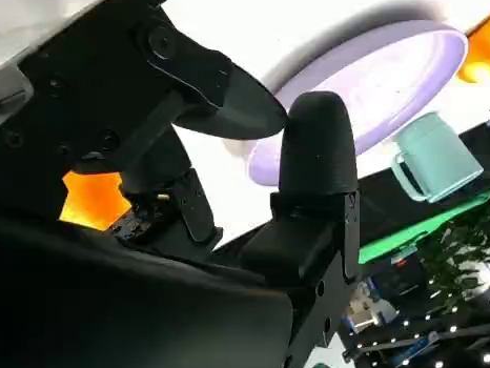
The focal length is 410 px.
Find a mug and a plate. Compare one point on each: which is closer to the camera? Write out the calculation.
Mug: at (430, 162), depth ~ 50.3 cm
Plate: at (383, 84), depth ~ 34.9 cm
Comparison: 34.9 < 50.3
Closer: plate
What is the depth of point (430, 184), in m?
0.503
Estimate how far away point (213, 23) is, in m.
0.185
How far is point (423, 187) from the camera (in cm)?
51.2
